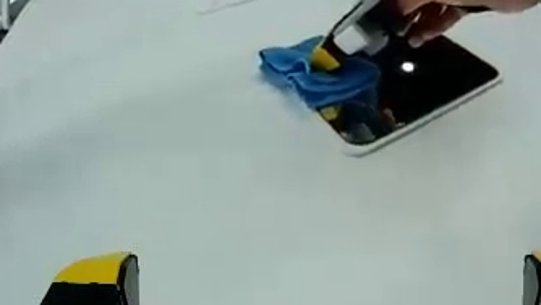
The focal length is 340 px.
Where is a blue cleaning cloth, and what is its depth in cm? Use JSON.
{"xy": [289, 68], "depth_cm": 36.1}
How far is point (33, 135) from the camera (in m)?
0.311
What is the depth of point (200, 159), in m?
0.294
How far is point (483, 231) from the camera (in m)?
0.236
